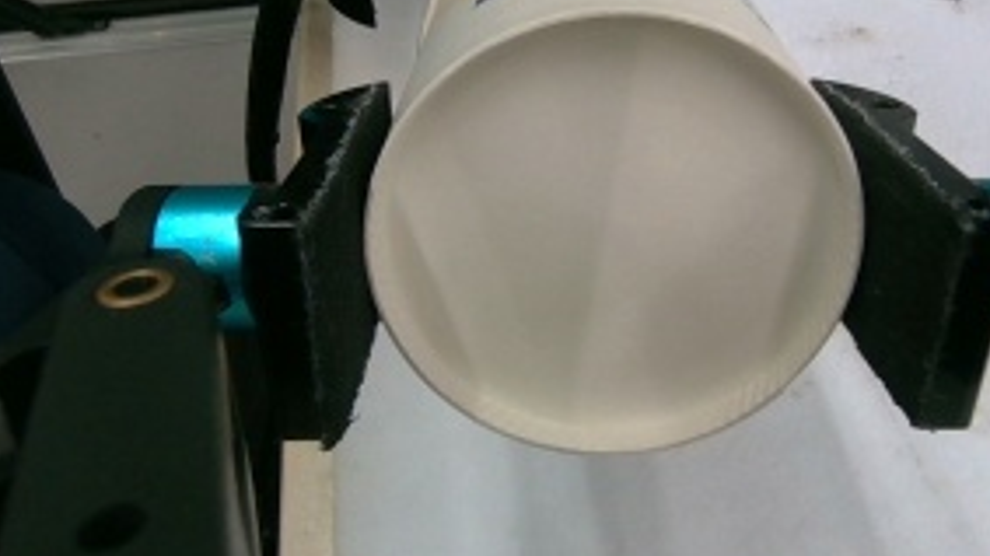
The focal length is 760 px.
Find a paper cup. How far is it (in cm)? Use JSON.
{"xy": [617, 201], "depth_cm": 8.3}
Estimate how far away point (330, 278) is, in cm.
8.1
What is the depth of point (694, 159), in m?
0.082
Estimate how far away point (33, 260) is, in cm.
30.0
